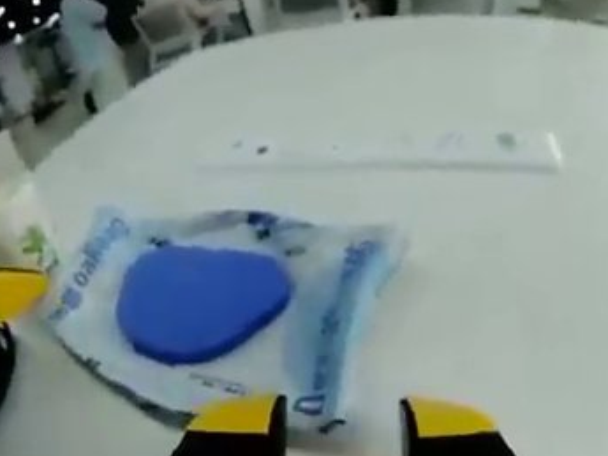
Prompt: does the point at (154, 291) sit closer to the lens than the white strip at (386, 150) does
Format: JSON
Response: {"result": true}

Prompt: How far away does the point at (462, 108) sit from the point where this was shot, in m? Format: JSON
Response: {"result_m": 0.297}

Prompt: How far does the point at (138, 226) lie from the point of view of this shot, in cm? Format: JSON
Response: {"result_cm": 24.9}

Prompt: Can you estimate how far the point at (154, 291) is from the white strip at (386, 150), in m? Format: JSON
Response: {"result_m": 0.185}

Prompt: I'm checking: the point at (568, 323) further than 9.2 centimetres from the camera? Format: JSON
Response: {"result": true}

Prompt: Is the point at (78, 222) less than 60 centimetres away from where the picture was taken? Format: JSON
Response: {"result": true}

